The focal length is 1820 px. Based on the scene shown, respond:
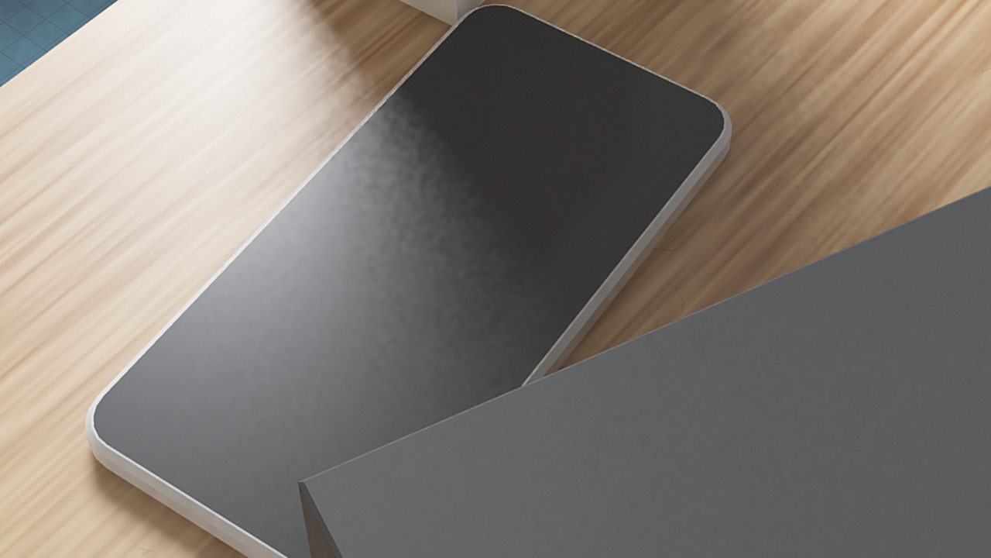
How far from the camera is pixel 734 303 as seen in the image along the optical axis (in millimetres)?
322

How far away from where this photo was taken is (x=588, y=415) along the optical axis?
0.31 meters

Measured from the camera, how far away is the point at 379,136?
433 millimetres

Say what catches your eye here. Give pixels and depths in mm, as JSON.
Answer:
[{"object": "phone", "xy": [411, 273], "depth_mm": 409}]

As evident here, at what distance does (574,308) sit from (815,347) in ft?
0.31

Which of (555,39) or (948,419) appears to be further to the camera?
(555,39)

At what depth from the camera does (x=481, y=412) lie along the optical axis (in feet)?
1.01

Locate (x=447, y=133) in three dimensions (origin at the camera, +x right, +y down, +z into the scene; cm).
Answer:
(-1.2, -3.5, 43.4)

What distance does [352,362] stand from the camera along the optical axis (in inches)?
15.52

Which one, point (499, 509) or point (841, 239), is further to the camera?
point (841, 239)

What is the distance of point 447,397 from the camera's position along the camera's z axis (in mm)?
389

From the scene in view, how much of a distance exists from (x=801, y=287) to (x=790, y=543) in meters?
0.05

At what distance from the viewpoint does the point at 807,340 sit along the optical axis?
1.042ft

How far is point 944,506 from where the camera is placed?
0.30 meters

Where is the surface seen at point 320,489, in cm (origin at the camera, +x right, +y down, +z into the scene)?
(-2.9, 3.5, 30.0)

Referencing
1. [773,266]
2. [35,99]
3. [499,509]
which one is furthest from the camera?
[35,99]

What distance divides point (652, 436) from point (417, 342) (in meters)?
0.10

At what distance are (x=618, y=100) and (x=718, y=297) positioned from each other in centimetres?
5.8
